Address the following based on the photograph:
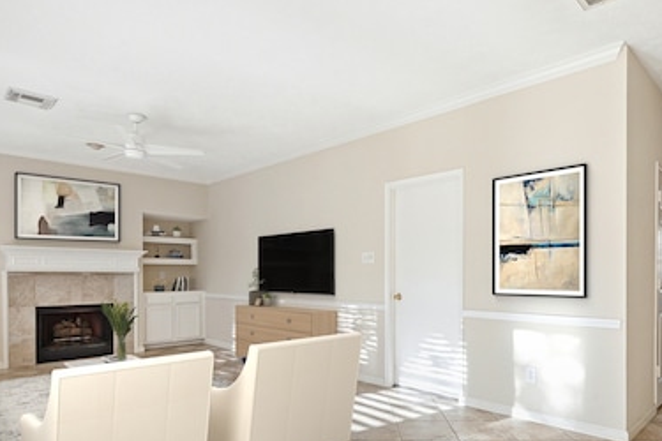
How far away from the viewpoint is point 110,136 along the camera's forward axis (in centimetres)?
577

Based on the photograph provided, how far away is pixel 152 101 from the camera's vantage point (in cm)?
462

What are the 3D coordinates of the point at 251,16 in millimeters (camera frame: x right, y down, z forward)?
(-486, -1243, 3129)

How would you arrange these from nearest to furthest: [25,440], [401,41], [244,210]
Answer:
1. [25,440]
2. [401,41]
3. [244,210]

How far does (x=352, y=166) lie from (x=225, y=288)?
3234 mm

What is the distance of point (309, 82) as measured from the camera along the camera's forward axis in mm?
4124

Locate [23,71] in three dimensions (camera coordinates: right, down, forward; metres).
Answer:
(-2.41, -1.14, 3.98)

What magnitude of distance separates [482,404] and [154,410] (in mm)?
3016

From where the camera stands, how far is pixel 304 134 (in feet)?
18.3

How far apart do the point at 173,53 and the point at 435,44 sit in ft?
6.17

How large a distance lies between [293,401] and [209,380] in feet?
2.01

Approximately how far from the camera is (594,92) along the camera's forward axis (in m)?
3.58

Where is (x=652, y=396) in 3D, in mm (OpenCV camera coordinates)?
(2708, 1483, 3743)

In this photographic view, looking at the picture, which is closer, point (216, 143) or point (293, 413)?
point (293, 413)

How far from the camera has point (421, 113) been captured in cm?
478

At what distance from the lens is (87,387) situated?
183 centimetres

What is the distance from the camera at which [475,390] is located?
4.06m

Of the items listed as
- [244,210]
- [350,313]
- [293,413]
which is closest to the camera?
[293,413]

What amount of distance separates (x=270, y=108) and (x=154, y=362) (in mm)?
3211

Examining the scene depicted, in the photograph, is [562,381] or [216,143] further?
[216,143]

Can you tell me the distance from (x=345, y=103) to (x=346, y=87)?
1.23 feet

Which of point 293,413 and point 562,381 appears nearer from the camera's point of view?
point 293,413

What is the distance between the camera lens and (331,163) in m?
5.79
